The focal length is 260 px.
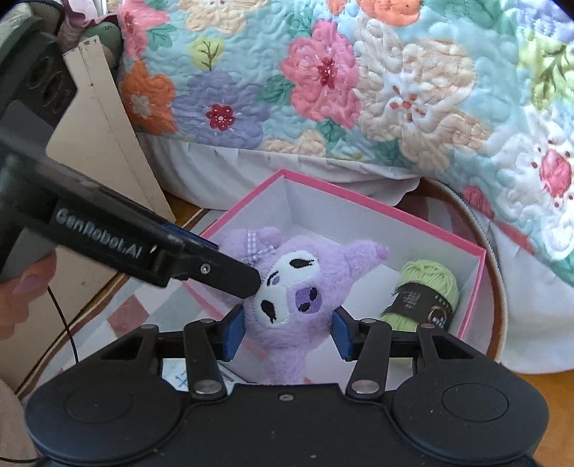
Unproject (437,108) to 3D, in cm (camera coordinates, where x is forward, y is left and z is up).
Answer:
(17.9, -13.0, 12.1)

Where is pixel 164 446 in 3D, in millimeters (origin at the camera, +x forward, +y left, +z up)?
(36, 23, -37)

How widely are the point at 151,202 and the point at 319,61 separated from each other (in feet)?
1.201

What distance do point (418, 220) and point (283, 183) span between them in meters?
0.195

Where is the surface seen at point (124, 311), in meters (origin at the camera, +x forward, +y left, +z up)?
(0.370, 0.266, -0.103)

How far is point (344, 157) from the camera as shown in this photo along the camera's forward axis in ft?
1.163

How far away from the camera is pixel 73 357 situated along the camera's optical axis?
1.031ft

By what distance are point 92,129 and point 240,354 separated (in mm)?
390

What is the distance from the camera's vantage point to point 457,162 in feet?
0.671

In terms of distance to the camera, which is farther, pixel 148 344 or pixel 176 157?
pixel 176 157

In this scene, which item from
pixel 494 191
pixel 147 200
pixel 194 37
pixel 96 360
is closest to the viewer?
pixel 96 360

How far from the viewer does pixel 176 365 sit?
283mm

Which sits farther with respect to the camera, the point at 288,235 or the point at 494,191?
the point at 288,235

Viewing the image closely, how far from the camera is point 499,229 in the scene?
0.209 m

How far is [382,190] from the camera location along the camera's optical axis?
0.356 metres

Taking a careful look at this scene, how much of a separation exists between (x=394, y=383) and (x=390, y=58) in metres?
0.322

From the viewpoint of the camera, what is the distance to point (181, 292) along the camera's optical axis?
384mm

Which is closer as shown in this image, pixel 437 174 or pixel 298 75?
pixel 437 174

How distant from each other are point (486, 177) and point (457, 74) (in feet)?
0.310

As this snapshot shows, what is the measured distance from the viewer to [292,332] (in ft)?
0.423

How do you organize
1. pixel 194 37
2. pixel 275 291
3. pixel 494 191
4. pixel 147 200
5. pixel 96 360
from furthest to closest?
1. pixel 147 200
2. pixel 194 37
3. pixel 494 191
4. pixel 275 291
5. pixel 96 360

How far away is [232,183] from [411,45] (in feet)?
1.173

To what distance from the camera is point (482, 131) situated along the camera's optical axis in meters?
0.159
